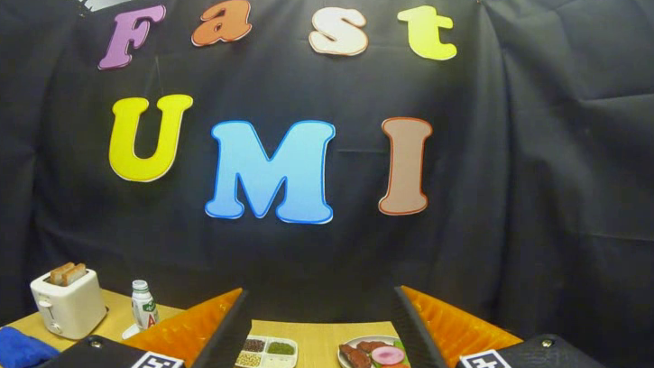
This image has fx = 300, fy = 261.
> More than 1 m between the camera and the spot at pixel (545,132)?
no
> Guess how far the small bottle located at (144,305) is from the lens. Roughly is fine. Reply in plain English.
It's roughly 0.52 m from the lens.
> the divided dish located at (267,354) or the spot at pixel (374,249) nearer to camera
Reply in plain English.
The divided dish located at (267,354), it seems.
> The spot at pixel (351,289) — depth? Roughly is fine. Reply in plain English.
It's 0.79 m away.
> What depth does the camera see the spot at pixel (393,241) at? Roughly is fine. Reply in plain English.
Estimated at 0.80 m.
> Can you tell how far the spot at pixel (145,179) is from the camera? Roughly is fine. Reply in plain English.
0.74 m.
